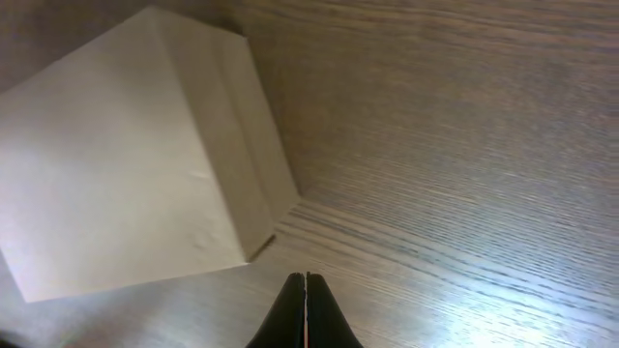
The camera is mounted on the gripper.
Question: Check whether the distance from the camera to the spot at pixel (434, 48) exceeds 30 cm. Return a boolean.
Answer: false

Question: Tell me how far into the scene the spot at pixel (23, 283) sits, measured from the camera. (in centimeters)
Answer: 22.4 cm or so.

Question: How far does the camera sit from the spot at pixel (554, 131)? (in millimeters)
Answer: It's roughly 198 mm from the lens.

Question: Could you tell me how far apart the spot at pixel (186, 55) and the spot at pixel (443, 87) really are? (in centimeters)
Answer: Straight line: 16.2 cm.

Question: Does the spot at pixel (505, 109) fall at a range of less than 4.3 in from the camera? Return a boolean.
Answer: false

